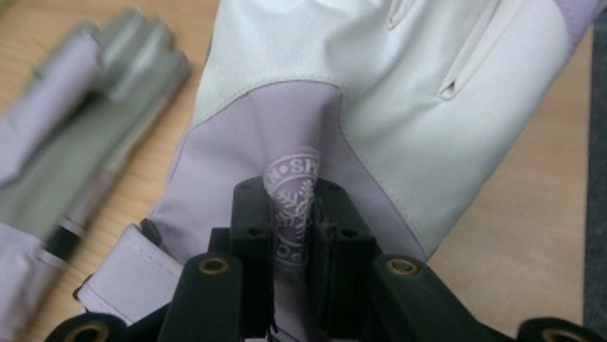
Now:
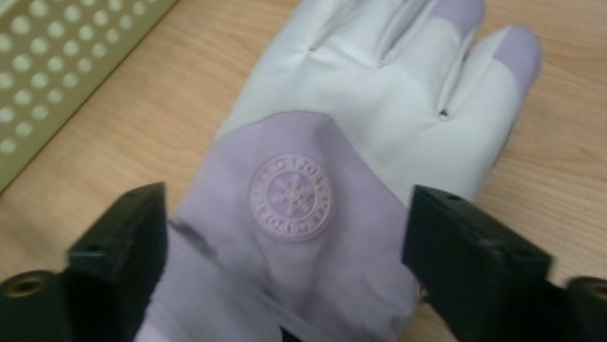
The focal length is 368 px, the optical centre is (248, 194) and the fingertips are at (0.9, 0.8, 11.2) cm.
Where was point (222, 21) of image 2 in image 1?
[27, 31]
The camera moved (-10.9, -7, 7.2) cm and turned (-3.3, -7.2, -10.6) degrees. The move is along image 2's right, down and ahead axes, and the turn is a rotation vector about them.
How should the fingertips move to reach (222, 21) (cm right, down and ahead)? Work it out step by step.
In image 1: (27, 31)
Lens distortion: small
Corrected for the turn = (27, 31) rotated by (3.3, 7.2, 10.6) degrees = (114, -17)
Shift in x = 114 - 222 = -108 px
Pixels from centre = 114 - 248 = -134 px
Depth = (focal length * move right - pixels from centre * move ahead) / shift = (368 * (-10.9) - (-134) * 7.2) / (-108) = (-4011.2 - (-964.8)) / (-108) = -3046.4 / (-108) = 28.2 cm
Right of the camera = (x - centre x) * depth / focal length = (222 - 248) * 28.2 / 368 = -2.0 cm
Down from the camera = (y - centre y) * depth / focal length = (21 - 194) * 28.2 / 368 = -13.3 cm
Offset = (right, down, depth) - fingertips = (-2.0, -13.3, 28.2) - (0.9, 0.8, 11.2) = (-2.9, -14.1, 17.0) cm
Between the fingers? no
